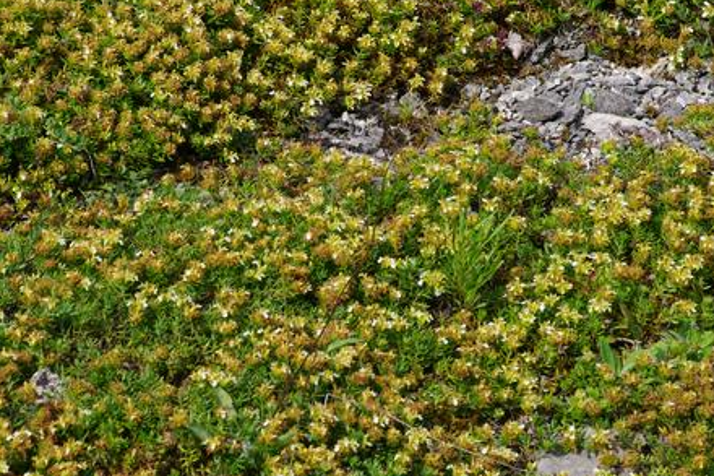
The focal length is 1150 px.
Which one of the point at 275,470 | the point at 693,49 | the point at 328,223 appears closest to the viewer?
the point at 275,470

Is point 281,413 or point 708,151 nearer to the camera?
point 281,413

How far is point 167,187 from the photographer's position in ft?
24.5

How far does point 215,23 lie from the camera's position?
8.25 m

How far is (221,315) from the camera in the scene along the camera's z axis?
6.63 meters

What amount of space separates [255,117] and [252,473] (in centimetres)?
297

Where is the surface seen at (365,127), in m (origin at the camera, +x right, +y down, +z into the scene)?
(0.06, -0.80, 8.35)

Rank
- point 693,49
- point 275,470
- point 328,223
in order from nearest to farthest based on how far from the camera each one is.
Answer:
1. point 275,470
2. point 328,223
3. point 693,49

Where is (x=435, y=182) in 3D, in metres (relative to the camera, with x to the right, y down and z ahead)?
(0.51, -0.36, 7.52)

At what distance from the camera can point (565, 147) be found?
319 inches

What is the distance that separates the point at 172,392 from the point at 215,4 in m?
3.15

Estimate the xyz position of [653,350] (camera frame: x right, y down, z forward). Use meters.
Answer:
(1.72, 0.65, 6.76)

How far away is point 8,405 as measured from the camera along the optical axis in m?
6.17

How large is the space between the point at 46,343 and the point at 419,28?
3.83 metres

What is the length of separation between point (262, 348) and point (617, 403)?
6.62 feet

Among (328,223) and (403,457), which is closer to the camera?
(403,457)

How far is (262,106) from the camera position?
26.6 feet

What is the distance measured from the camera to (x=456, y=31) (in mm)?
8728

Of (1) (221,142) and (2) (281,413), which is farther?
(1) (221,142)

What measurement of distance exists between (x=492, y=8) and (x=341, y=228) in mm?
2652

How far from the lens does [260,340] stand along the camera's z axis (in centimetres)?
652

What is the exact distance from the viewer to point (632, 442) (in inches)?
253

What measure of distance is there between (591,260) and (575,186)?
2.28 ft
